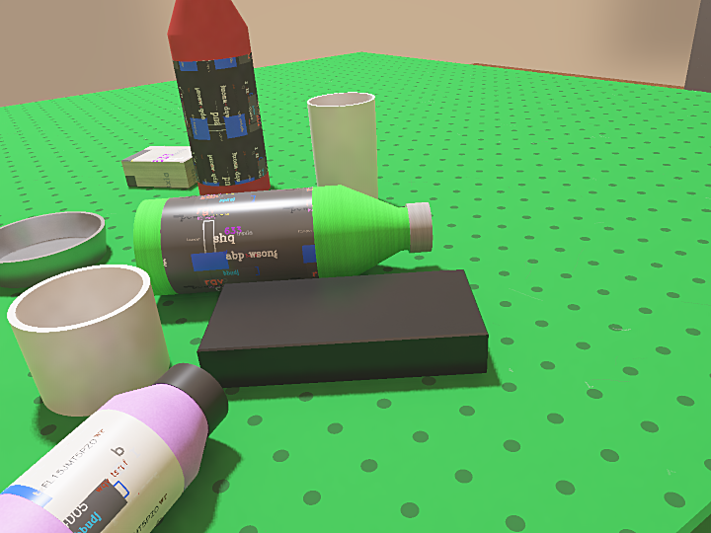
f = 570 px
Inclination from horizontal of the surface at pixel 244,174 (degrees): 90 degrees
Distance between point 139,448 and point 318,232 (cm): 16.1 cm
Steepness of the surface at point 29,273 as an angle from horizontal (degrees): 78 degrees
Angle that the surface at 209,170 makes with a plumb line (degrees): 0 degrees
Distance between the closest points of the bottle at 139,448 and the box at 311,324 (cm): 2.3 cm
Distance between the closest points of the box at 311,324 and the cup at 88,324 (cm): 2.3 cm
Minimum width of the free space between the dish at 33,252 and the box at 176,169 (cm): 11.1 cm
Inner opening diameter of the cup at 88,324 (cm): 5.5 cm
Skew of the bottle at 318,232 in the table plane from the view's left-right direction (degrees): 2 degrees
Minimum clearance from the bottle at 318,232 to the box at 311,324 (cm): 1.2 cm
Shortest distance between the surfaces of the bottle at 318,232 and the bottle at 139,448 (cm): 9.6 cm
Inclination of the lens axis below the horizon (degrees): 27 degrees
